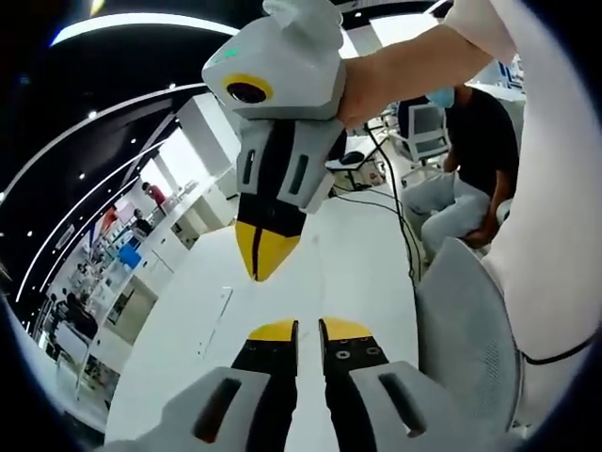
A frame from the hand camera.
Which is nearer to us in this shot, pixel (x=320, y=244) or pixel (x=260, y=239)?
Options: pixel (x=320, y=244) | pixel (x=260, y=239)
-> pixel (x=260, y=239)
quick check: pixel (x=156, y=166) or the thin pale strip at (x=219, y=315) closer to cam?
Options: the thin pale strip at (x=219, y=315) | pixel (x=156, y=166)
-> the thin pale strip at (x=219, y=315)
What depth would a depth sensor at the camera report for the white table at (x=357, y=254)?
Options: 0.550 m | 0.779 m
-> 0.550 m
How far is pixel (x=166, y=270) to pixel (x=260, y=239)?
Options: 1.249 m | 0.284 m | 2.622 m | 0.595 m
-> 2.622 m
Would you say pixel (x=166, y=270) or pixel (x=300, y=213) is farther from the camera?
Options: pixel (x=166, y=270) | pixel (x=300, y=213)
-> pixel (x=166, y=270)
